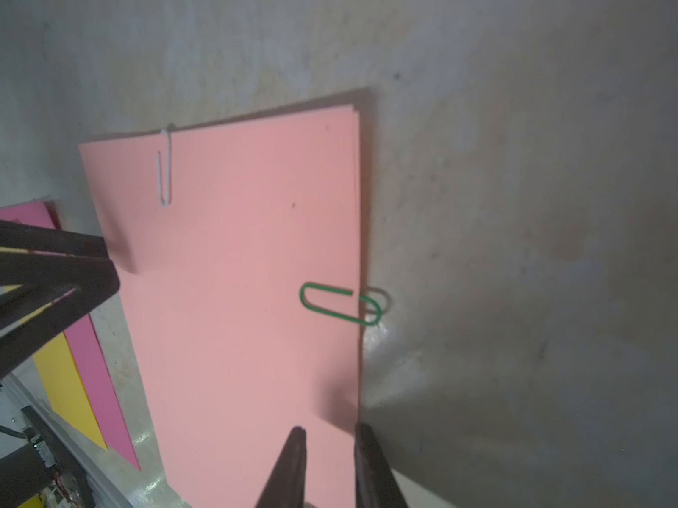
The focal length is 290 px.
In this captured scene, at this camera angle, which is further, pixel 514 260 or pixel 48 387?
pixel 48 387

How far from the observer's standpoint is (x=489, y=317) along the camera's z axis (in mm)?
62

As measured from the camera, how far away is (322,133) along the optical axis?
72 mm

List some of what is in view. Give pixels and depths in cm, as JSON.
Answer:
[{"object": "green paperclip", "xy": [340, 303], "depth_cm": 8.0}]

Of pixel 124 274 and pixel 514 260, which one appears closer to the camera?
pixel 514 260

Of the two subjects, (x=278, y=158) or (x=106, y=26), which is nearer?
(x=278, y=158)

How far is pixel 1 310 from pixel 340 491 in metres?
0.163

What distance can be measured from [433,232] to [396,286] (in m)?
0.016

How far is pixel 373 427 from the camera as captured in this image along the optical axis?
3.37 inches

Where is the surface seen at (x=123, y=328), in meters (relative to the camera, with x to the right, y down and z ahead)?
(-0.129, 0.042, 0.166)

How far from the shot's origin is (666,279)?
4.7 centimetres

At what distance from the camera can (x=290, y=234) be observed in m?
0.082

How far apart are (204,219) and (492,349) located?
9.5cm

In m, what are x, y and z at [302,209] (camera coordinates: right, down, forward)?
(-0.010, -0.011, 0.079)

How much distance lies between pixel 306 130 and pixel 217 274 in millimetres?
60

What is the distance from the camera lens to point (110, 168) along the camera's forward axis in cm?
12.6

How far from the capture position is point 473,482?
7.3 cm

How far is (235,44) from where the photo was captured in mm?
79
